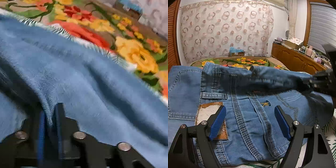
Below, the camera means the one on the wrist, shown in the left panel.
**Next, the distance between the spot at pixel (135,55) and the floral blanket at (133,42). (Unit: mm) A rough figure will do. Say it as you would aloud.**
One hundred thirty-nine millimetres.

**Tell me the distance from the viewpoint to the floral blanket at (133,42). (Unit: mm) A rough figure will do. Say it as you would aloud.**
Nine hundred forty-eight millimetres.

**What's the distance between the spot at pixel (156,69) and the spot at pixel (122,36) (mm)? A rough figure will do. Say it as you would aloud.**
Three hundred six millimetres.

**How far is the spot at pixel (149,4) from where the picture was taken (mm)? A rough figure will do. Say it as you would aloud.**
One thousand five hundred fifteen millimetres.

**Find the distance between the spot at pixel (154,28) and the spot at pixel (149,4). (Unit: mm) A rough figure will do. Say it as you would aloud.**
Three hundred twelve millimetres.

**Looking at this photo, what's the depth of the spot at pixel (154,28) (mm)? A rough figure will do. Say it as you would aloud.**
One thousand six hundred eighty-one millimetres.

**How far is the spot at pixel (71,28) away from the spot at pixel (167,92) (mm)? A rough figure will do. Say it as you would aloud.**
Six hundred sixty-eight millimetres.

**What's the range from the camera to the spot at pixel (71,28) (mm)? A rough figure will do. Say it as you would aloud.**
Seven hundred eighty-three millimetres.

